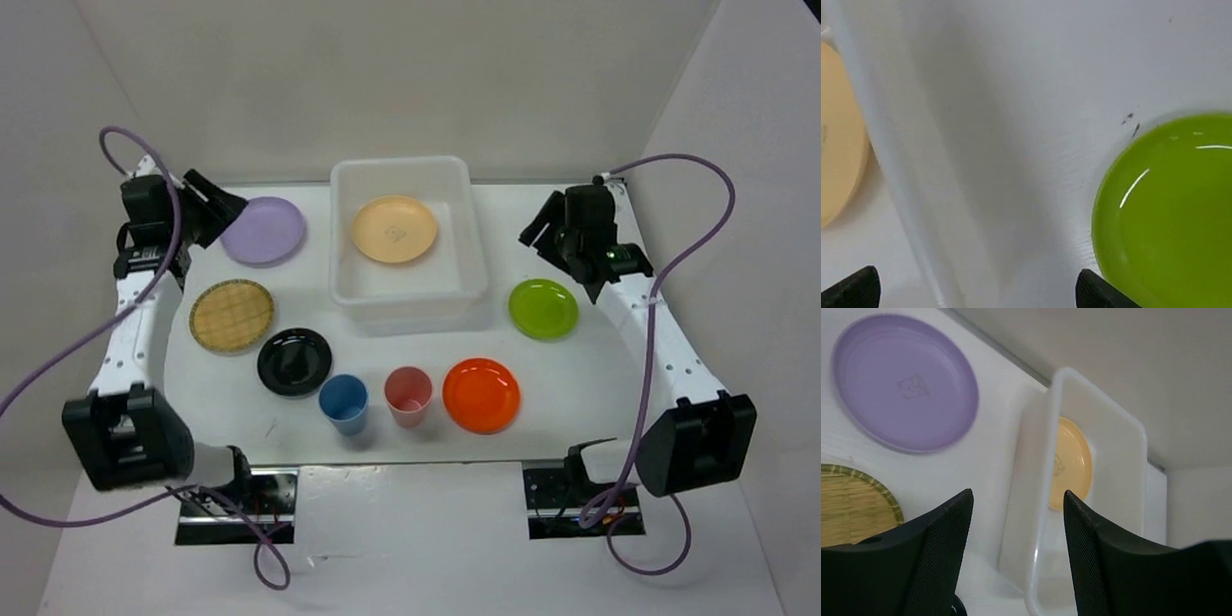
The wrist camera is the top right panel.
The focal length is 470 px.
[request] How far forward along the gripper's axis does the bin at (901, 198) sit relative to the gripper's fingertips? Answer in mm. Say it as you would aloud.
[reply] one hundred ten millimetres
[request] Would a move to the left bring the gripper in line with the lime green plate at (1218, 222)? Answer yes or no.
[reply] no
[request] Is the bin at (901, 198) sitting left or right of the fingertips?
[reply] left
